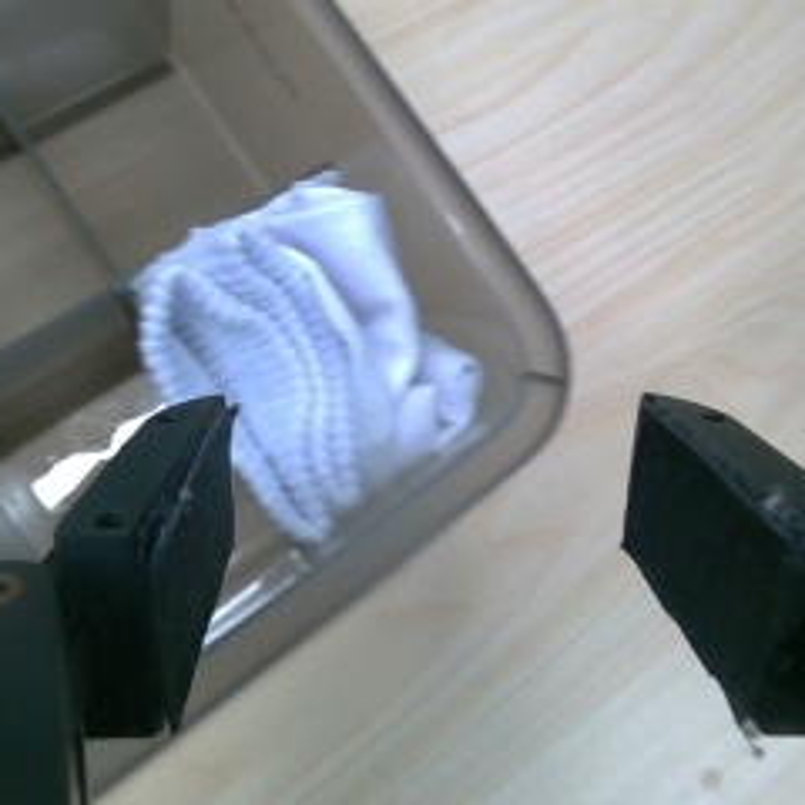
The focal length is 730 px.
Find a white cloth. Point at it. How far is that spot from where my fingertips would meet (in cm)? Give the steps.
Where the fingertips would meet: at (424, 451), depth ≈ 11.4 cm
White cloth: at (280, 327), depth ≈ 15.7 cm
Ahead = object depth - fingertip depth = 15.7 - 11.4 = 4.3 cm
Right of the fingertips ≈ -2.7 cm
Down from the fingertips ≈ -2.4 cm
Distance = √(ahead² + right² + down²) = √(4.3² + (-2.7)² + (-2.4)²) = 5.6 cm
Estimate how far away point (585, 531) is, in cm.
22.7
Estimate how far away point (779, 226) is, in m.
0.259
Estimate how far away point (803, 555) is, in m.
0.068
